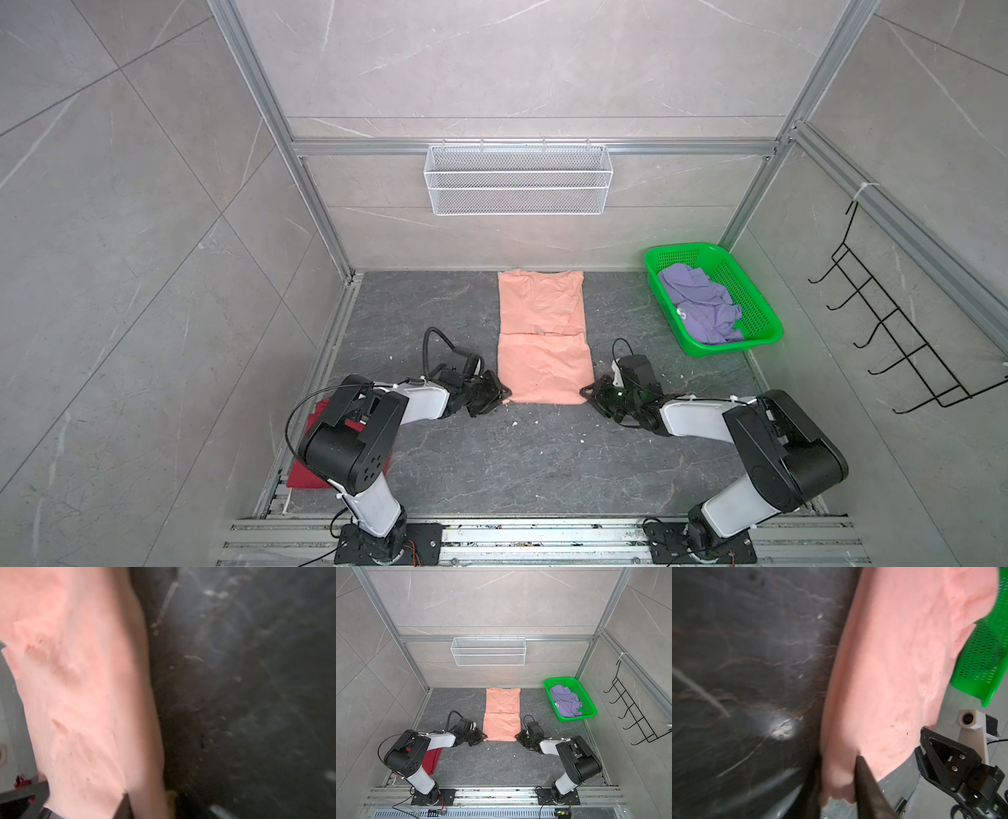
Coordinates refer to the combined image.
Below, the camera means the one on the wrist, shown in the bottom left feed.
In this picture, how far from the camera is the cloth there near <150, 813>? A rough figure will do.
3 inches
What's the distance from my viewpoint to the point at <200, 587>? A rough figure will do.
3 inches
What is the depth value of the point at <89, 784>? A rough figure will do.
5 inches
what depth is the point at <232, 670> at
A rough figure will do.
3 inches
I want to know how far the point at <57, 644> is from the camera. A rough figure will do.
4 inches
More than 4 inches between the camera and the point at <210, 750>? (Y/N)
N
